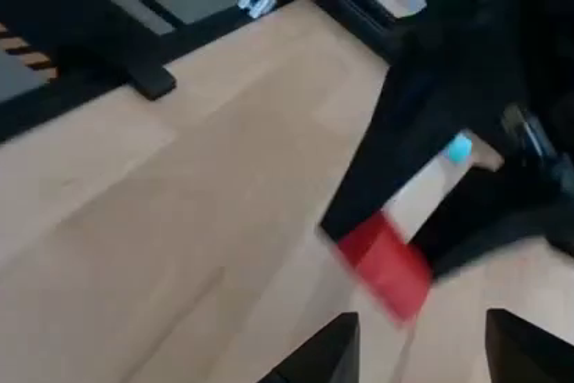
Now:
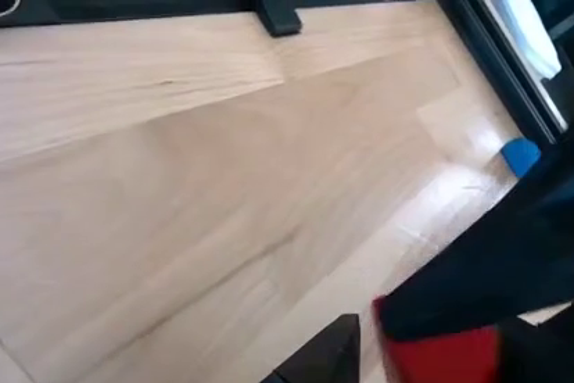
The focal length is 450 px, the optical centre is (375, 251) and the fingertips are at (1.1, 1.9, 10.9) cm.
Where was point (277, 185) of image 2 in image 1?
[199, 229]
